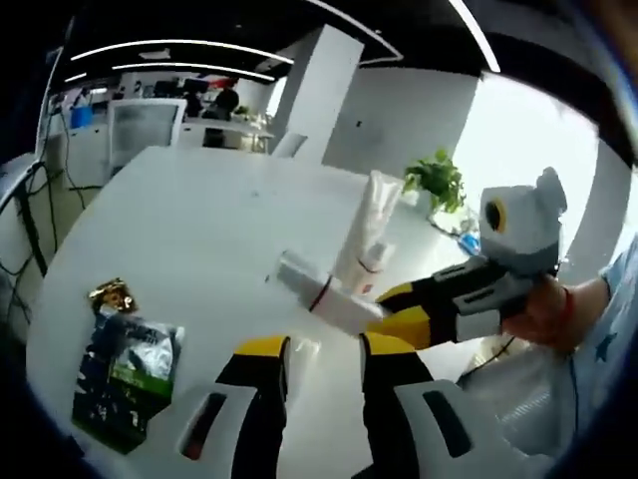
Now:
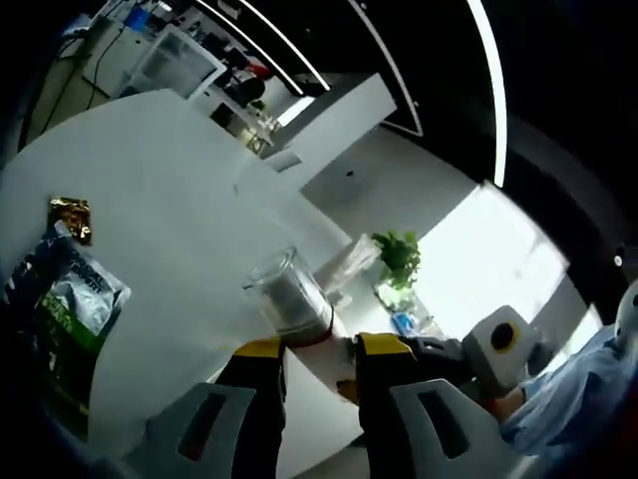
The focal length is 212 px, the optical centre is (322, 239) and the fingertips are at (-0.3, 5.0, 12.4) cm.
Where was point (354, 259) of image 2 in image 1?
[379, 202]
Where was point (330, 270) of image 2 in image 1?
[362, 224]
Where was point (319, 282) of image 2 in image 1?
[357, 240]
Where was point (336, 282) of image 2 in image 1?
[374, 233]
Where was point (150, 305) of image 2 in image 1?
[206, 331]
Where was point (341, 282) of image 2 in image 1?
[379, 231]
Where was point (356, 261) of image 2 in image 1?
[383, 203]
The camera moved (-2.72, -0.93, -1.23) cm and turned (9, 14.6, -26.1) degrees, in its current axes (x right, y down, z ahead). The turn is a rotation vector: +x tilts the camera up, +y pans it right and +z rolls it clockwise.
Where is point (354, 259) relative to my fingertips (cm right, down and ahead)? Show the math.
Same point in image 1: (379, 202)
Lens distortion: too large to triangulate
Depth by eye ≈ 26.3 cm
Right of the camera = (x - centre x) × depth / focal length = (354 - 322) × 26.3 / 212 = 4.0 cm
Down from the camera = (y - centre y) × depth / focal length = (259 - 239) × 26.3 / 212 = 2.5 cm
From the fingertips = (right, down, depth) - fingertips = (4.0, 2.5, 26.3) - (-0.3, 5.0, 12.4) = (4.3, -2.5, 13.9) cm
Is that point where the fingertips would close? no
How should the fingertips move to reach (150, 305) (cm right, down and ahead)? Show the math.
Same point in image 1: (206, 331)
Lens distortion: too large to triangulate
Depth by eye ≈ 14.8 cm
Right of the camera ≈ -16.9 cm
Down from the camera ≈ 6.5 cm
From the fingertips = (right, down, depth) - fingertips = (-16.9, 6.5, 14.8) - (-0.3, 5.0, 12.4) = (-16.6, 1.5, 2.4) cm
Is that point where the fingertips would close? no
